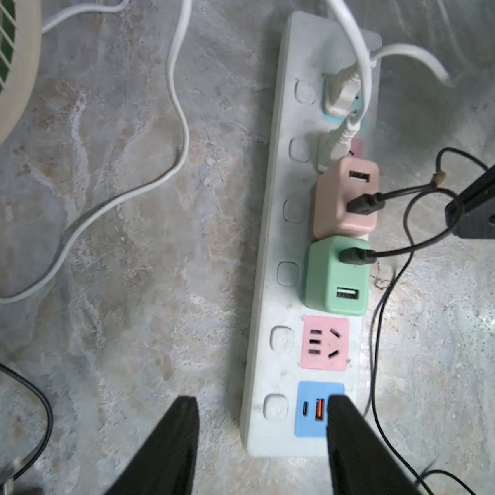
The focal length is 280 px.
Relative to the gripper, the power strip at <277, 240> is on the right.
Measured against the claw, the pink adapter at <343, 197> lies right.
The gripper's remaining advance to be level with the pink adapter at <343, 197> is 8.8 centimeters.
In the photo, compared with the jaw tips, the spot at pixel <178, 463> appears lower.
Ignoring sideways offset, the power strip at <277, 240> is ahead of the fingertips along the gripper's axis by 11.0 centimeters.
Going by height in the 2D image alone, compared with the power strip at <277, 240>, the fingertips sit lower.
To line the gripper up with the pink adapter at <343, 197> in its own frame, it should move 4.5 centimeters to the right and 4.2 centimeters up.
